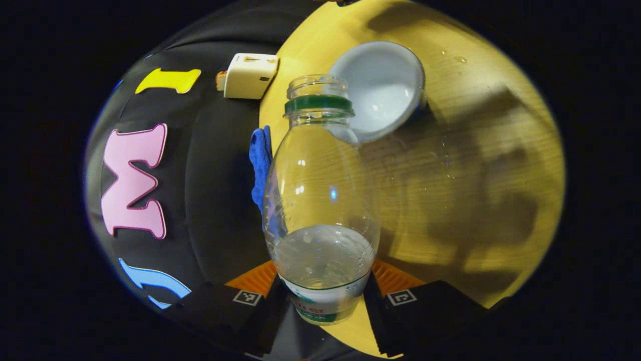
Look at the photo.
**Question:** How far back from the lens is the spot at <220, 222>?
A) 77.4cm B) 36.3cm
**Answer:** B

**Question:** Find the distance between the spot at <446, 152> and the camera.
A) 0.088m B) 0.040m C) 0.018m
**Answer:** A

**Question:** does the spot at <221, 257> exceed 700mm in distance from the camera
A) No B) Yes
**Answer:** A

